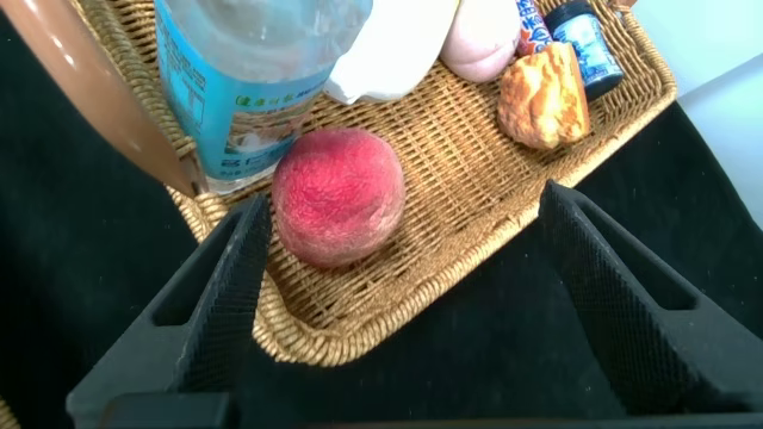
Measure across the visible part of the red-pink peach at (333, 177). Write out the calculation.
Physical size ≈ 6.6 cm
Edges: (322, 129), (354, 260)
Size in the image = √((354 - 322)² + (260 - 129)²) = 135 px
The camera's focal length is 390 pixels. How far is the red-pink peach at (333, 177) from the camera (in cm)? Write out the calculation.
Distance from the camera = focal length · physical size / size in the image = 390 · 6.6 / 135 = 19.1 cm
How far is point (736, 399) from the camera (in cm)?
6.1
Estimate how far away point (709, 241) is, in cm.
39.7
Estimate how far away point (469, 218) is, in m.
0.272
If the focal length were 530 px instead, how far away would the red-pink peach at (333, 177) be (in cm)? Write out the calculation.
Distance from the camera = focal length · physical size / size in the image = 530 · 6.6 / 135 = 25.9 cm
